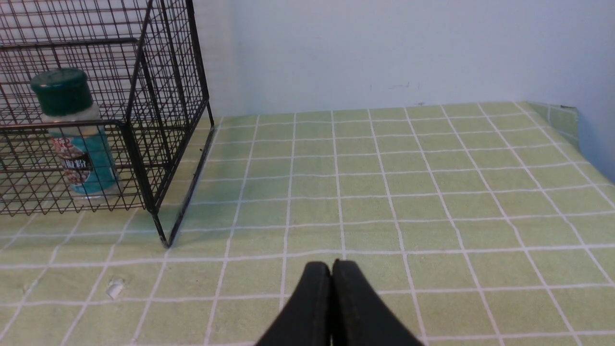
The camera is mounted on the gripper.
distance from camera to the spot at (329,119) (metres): 0.564
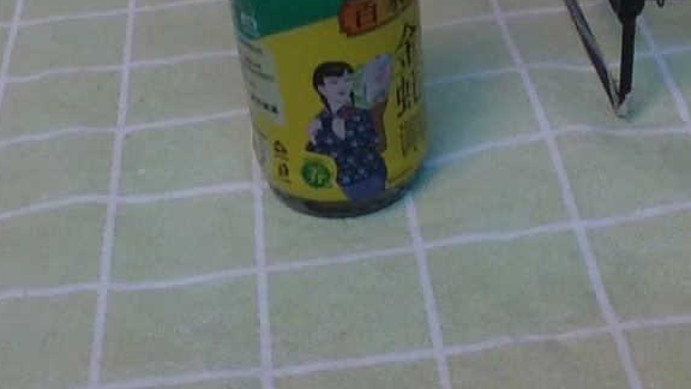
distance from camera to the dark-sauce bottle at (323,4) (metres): 0.284
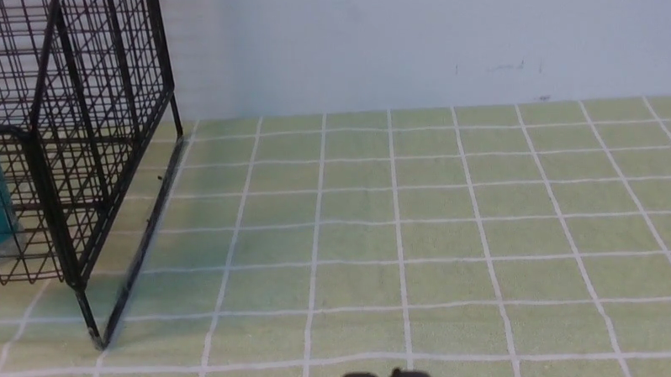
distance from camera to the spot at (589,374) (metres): 0.332
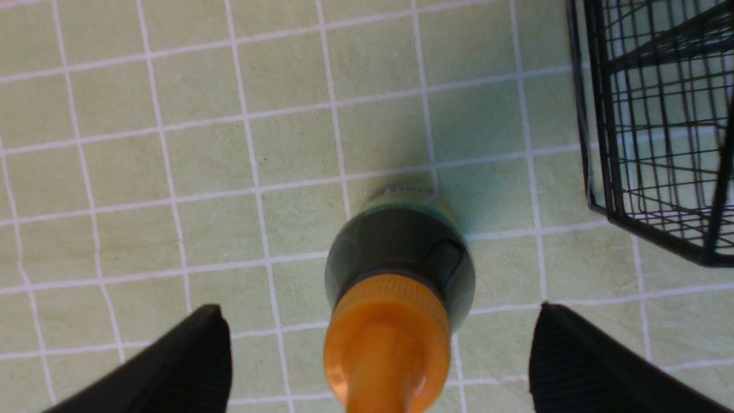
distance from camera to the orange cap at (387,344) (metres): 0.108
